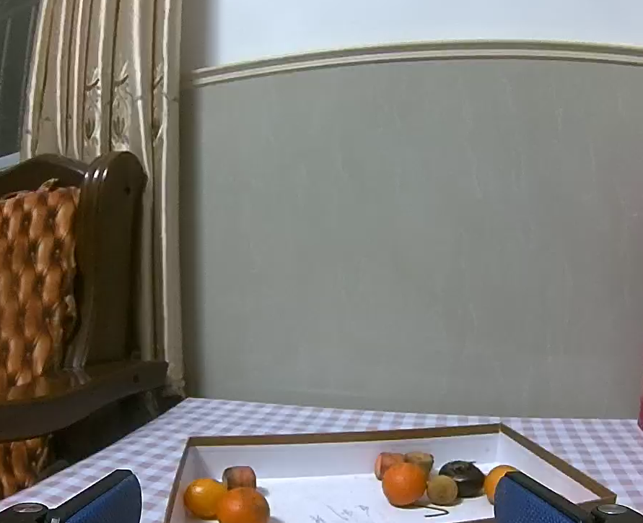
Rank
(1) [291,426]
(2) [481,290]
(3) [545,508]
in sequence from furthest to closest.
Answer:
(2) [481,290]
(1) [291,426]
(3) [545,508]

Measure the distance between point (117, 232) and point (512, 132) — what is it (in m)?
0.615

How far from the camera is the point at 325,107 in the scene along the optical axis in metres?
0.839

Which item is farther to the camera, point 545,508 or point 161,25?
point 161,25

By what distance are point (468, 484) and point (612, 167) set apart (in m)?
0.532

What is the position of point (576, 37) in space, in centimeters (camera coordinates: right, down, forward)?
(40.5, -37.7, 75.2)

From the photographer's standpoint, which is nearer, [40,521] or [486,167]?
[40,521]

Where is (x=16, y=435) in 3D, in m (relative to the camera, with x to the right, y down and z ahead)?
(-0.328, 0.174, 0.489)

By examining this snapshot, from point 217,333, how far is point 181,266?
13.1 centimetres

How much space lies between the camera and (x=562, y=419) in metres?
0.723

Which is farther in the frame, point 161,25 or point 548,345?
point 161,25

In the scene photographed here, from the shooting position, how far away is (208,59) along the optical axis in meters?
0.926

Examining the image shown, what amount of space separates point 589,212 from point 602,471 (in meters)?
0.390

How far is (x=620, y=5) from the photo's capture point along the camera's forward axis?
731 millimetres

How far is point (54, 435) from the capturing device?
0.656 metres

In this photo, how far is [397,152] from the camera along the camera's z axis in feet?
2.643

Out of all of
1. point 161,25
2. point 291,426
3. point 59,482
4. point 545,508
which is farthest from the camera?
point 161,25

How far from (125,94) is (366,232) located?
0.476 meters

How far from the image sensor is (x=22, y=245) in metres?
0.765

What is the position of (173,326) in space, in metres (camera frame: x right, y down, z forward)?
(-0.239, 0.102, 0.846)

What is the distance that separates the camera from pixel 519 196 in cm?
75.4

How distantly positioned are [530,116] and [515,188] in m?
0.116

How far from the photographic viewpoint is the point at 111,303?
77.7 centimetres
